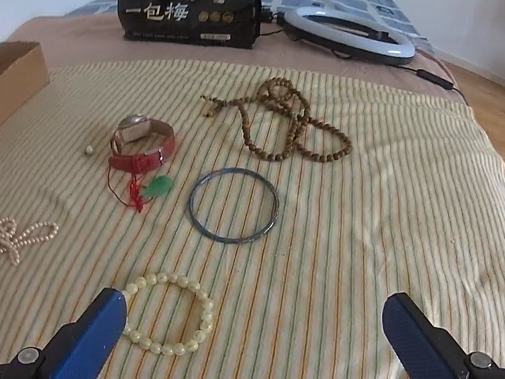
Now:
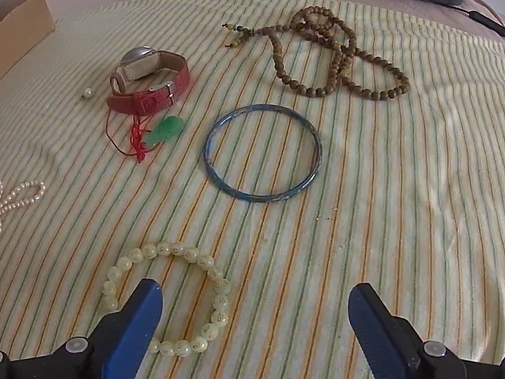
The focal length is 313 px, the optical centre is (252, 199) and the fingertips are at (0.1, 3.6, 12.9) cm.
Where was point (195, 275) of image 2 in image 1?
[186, 296]
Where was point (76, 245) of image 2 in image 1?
[90, 275]
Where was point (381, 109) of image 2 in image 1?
[327, 170]
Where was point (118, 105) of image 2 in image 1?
[117, 164]
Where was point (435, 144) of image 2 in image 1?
[371, 195]
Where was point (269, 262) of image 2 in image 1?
[240, 286]
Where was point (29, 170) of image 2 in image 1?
[40, 212]
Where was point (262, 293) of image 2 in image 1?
[236, 308]
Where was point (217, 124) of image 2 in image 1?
[198, 183]
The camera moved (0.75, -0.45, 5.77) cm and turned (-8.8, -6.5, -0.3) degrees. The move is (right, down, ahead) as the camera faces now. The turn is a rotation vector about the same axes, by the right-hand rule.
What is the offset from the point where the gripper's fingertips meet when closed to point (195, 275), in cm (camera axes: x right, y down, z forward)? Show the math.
Same point in image 1: (186, 296)
Lens distortion: too large to triangulate
Depth by eye ≈ 14.7 cm
Right of the camera ≈ -2.8 cm
Down from the camera ≈ 3.7 cm
Offset = (right, down, depth) - fingertips = (-2.8, 3.7, 14.7) - (0.1, 3.6, 12.9) = (-2.9, 0.1, 1.8) cm
Between the fingers? no
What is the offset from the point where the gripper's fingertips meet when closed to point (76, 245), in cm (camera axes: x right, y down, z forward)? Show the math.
Same point in image 1: (90, 275)
Lens distortion: large, but it mostly cancels out here
Corrected for the turn = (90, 275) rotated by (8.8, 6.5, 0.3) degrees = (136, 222)
Parallax in x = 136 - 76 = 60 px
Pixels from centre = 136 - 252 = -116 px
Depth = (focal length · move right - pixels from centre · move ahead) / parallax = (313 · 0.75 - (-116) · 5.77) / 60 = (234.75 - (-669.32)) / 60 = 904.07 / 60 = 15.1 cm
Right of the camera ≈ -9.6 cm
Down from the camera ≈ 2.5 cm
Offset = (right, down, depth) - fingertips = (-9.6, 2.5, 15.1) - (0.1, 3.6, 12.9) = (-9.7, -1.1, 2.2) cm
Between the fingers? no
